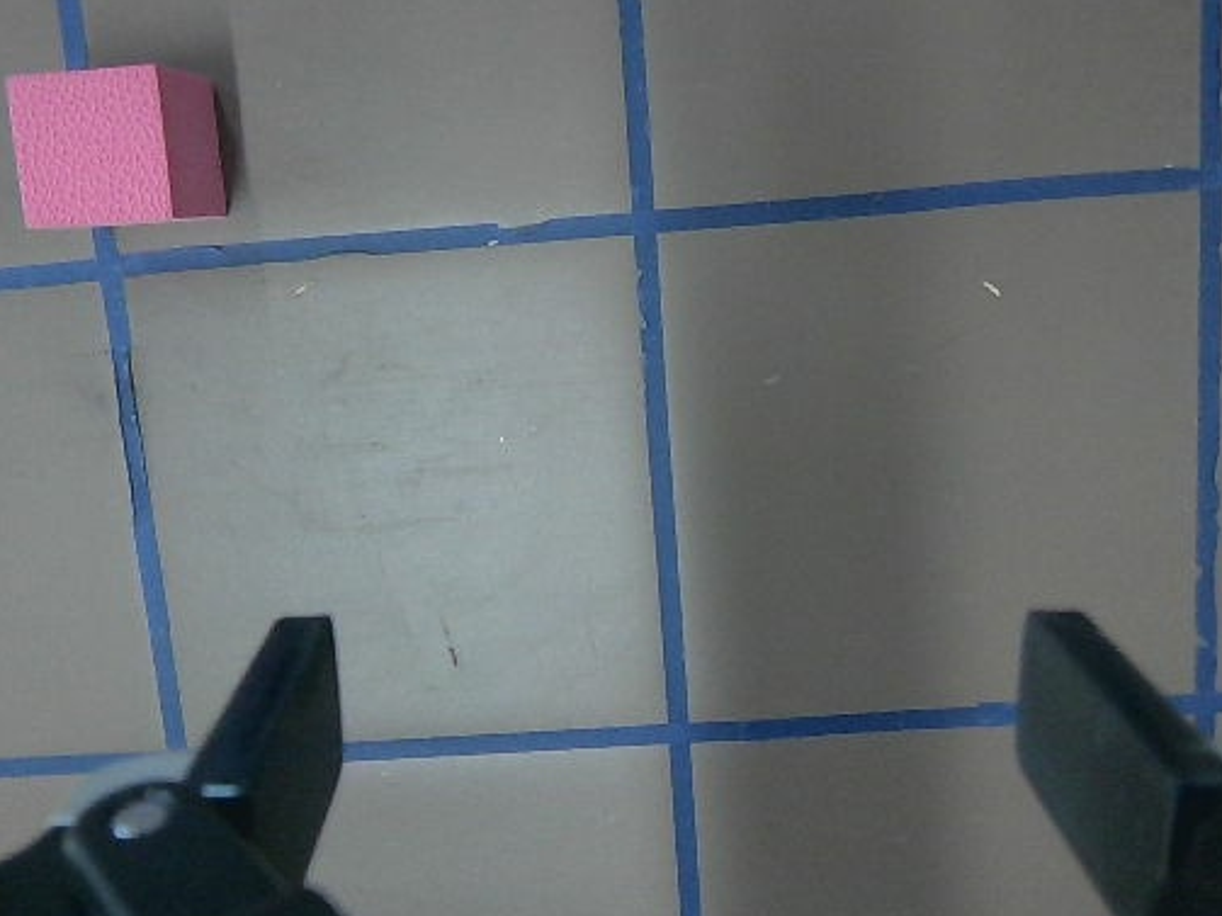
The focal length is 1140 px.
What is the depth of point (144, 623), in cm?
53.5
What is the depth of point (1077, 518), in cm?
50.4
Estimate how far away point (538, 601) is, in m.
0.524
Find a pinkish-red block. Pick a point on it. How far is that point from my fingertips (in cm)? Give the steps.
Where the fingertips would meet: at (677, 631), depth ≈ 15.9 cm
Pinkish-red block: at (115, 142), depth ≈ 44.3 cm
Forward = object depth − fingertip depth = 44.3 − 15.9 = 28.4 cm
Right of the fingertips ≈ -19.9 cm
Down from the fingertips ≈ -12.2 cm
Total distance = √(forward² + right² + down²) = √(28.4² + (-19.9)² + (-12.2)²) = 36.8 cm
